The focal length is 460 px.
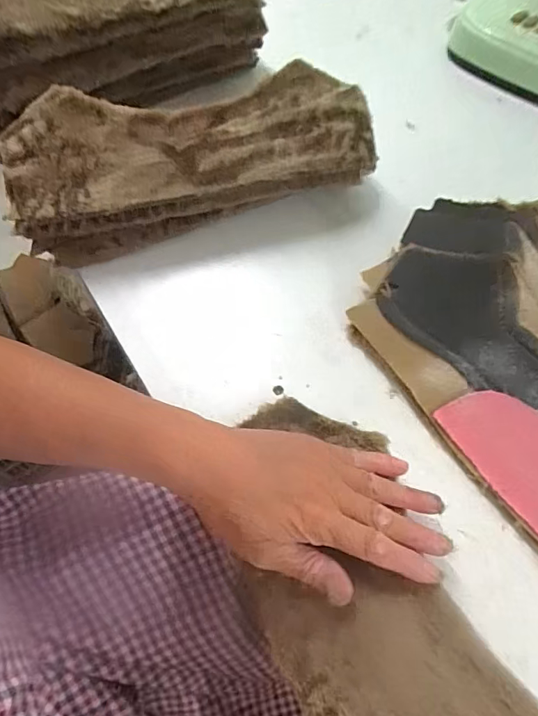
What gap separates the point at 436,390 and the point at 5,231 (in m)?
1.587

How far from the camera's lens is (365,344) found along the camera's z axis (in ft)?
1.294

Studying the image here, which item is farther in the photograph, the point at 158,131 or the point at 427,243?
the point at 158,131

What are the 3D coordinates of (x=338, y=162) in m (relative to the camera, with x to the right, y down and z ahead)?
(0.067, -0.188, 0.454)

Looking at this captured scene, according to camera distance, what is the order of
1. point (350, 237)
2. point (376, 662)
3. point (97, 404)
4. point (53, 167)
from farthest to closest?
point (350, 237) → point (53, 167) → point (97, 404) → point (376, 662)

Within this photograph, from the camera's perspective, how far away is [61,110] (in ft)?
1.411

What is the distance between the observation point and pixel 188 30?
54.2 centimetres

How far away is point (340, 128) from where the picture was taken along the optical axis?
1.521ft

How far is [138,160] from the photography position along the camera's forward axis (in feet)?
1.420

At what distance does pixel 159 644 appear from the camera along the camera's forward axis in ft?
1.147

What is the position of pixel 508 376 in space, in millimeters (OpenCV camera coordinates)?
(175, 14, 337)

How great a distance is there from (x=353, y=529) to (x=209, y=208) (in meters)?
0.312

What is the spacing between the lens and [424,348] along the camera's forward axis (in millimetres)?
369

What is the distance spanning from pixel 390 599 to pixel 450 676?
4.8cm

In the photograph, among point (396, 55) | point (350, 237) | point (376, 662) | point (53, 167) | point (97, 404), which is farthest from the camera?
point (396, 55)

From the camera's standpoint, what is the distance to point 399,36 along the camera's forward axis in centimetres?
72.7

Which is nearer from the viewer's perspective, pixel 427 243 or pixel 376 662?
pixel 376 662

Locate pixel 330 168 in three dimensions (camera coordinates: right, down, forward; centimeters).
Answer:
(5.9, -18.1, 45.2)

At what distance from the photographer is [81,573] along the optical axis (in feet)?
1.153

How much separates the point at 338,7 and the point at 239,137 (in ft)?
1.750

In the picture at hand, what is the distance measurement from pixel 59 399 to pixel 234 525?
0.140m

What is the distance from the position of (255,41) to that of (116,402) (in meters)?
0.537

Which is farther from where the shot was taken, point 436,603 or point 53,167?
point 53,167
